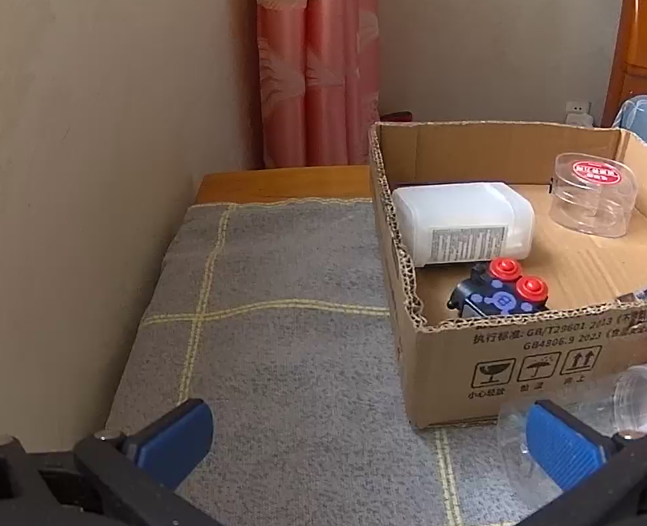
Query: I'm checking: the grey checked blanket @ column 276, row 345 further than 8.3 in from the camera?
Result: Yes
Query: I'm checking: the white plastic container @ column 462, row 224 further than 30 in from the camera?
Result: No
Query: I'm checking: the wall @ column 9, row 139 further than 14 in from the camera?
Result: No
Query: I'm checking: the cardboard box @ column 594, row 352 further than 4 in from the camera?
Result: Yes
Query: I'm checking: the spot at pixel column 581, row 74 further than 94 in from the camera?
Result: No
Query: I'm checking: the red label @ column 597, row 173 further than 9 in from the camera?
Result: Yes
